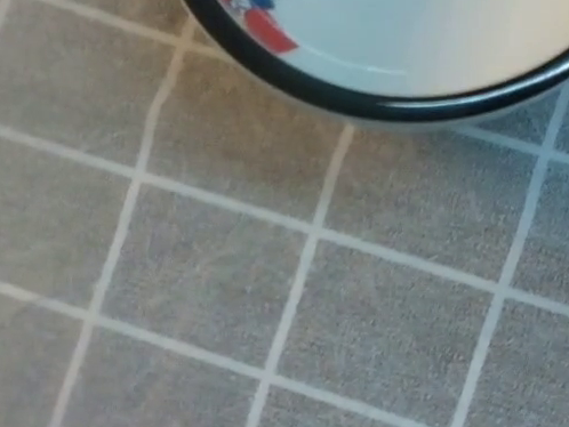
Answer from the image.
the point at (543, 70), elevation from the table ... 52 millimetres.
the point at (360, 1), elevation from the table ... 31 millimetres.
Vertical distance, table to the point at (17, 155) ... 0 millimetres.
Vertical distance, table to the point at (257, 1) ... 41 millimetres.
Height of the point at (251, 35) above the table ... 53 millimetres.
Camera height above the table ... 261 millimetres.
